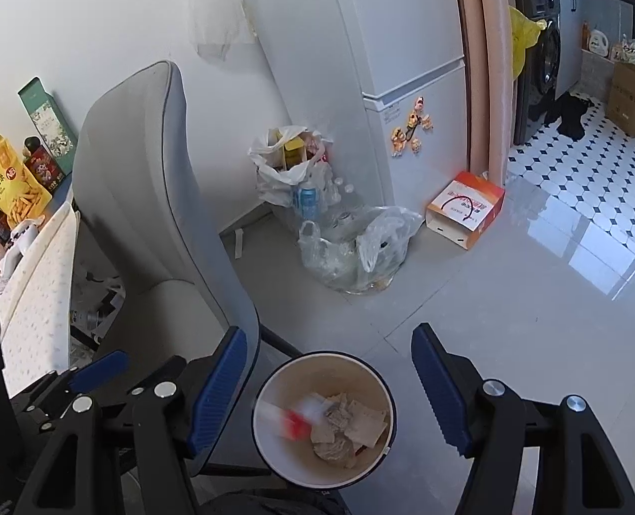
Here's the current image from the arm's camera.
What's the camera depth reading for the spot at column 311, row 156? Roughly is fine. Roughly 42 inches.
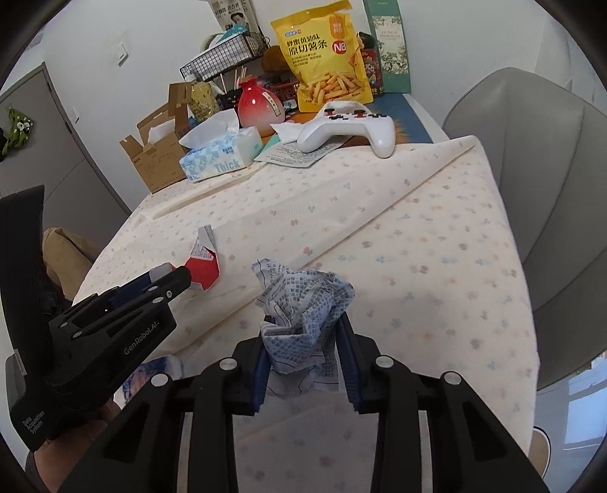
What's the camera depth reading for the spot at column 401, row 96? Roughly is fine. Roughly 19 inches.
